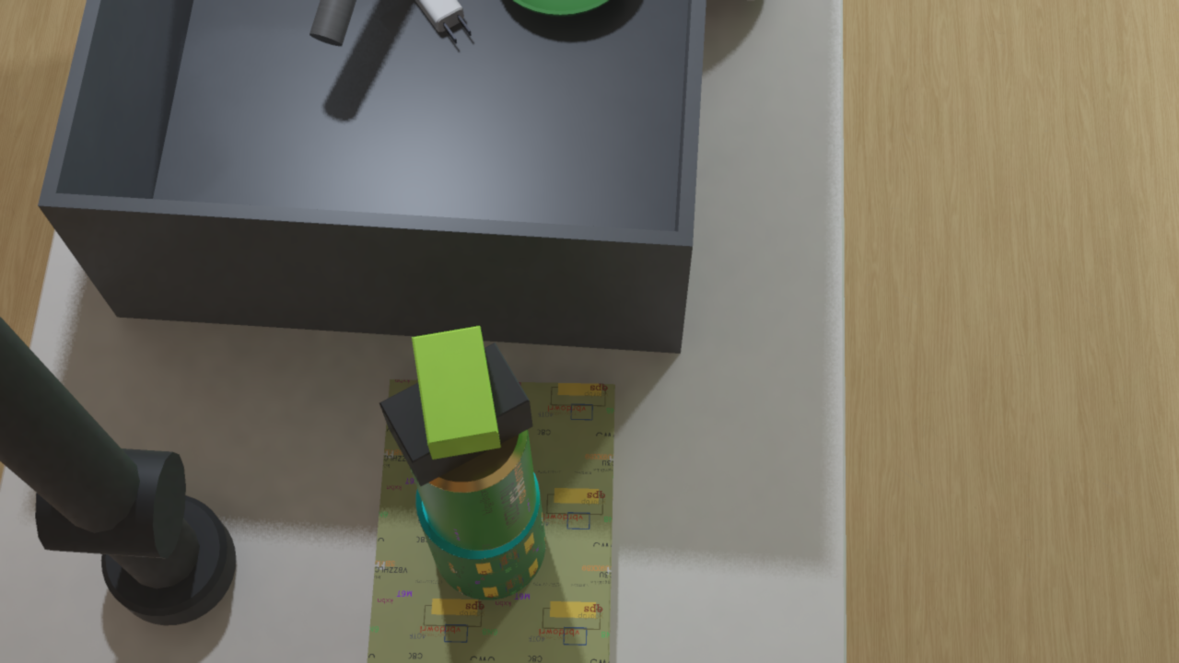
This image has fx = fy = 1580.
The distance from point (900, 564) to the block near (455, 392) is 121 cm.
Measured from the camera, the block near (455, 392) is 77 cm away.
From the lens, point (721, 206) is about 115 cm away.
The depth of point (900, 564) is 187 cm.
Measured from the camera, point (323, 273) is 103 cm away.
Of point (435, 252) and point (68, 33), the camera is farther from point (68, 33).
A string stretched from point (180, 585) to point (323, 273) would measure 22 cm.
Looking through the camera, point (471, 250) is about 98 cm away.
